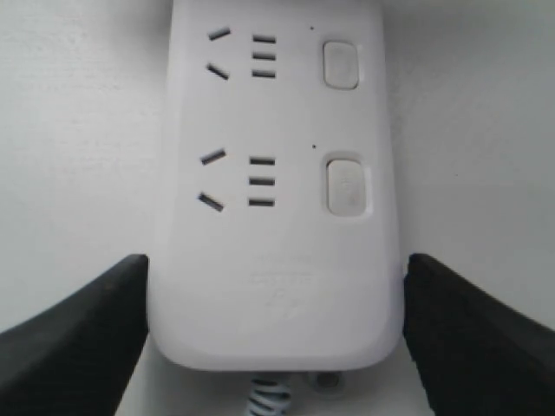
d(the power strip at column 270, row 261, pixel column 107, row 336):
4.2 centimeters
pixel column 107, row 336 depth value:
9.2 centimeters
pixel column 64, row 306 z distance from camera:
8.6 centimeters
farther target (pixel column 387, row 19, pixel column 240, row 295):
Pixel column 387, row 19
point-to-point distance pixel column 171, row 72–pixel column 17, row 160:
6.1 centimeters
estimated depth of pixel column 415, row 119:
16.7 centimeters
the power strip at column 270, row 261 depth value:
11.2 centimeters
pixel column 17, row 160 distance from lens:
14.3 centimeters
